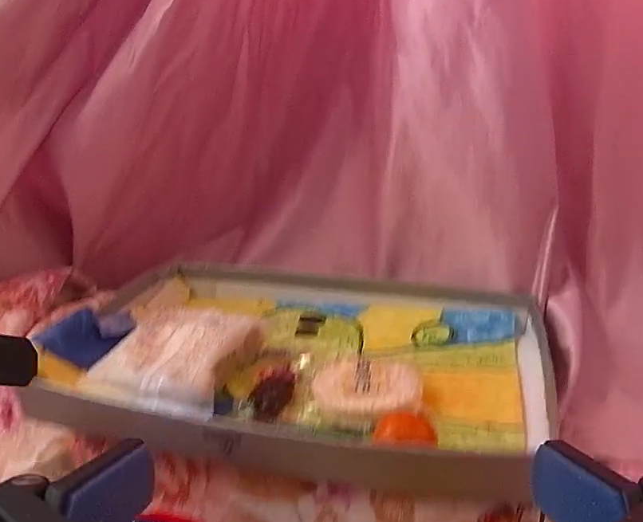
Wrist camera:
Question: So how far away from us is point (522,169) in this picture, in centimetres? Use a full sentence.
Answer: Along the camera's viewing axis, point (522,169) is 47.9cm out.

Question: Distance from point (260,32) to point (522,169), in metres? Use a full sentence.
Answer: The estimated distance from point (260,32) to point (522,169) is 0.321m.

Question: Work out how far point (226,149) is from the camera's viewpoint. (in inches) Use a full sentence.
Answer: The camera sees point (226,149) at a depth of 25.5in.

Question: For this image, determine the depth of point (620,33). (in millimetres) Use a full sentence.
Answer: From where the picture was taken, point (620,33) is about 494mm away.

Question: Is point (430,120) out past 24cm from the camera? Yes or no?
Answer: Yes.

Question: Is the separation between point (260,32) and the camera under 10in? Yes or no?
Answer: No.

